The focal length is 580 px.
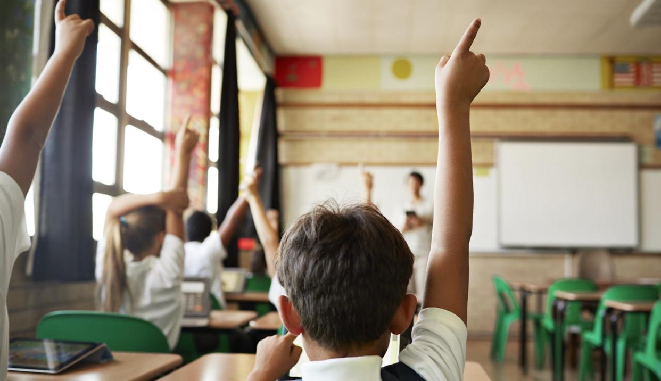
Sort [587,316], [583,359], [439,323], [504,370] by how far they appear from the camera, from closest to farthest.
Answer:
[439,323]
[583,359]
[504,370]
[587,316]

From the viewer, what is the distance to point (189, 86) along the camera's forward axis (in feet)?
17.1

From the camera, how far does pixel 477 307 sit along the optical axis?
23.7 feet

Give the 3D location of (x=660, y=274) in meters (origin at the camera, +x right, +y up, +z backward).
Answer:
(4.05, -1.04, -7.14)

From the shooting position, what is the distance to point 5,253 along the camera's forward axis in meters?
1.01

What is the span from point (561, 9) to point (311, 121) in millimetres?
3236

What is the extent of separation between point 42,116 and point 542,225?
273 inches

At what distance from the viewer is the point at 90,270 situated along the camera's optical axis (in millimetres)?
2883

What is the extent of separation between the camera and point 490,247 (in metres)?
7.23

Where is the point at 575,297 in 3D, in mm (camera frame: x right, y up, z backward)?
(1726, -755, -4094)

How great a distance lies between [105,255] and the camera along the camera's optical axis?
2262 millimetres

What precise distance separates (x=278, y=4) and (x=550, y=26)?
9.96 feet

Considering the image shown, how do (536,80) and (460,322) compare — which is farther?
(536,80)

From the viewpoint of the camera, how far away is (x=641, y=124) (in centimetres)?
735

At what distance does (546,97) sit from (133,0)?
5.19 metres

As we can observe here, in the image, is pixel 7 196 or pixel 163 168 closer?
pixel 7 196

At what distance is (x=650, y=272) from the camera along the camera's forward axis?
23.4 feet

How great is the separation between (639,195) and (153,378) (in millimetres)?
7219

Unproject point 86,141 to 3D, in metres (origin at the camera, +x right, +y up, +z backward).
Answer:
(-1.22, 0.25, -2.91)

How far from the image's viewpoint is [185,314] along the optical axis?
2752mm

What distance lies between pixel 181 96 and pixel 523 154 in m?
4.34

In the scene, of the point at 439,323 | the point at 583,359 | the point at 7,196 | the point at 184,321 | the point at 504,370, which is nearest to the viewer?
the point at 439,323
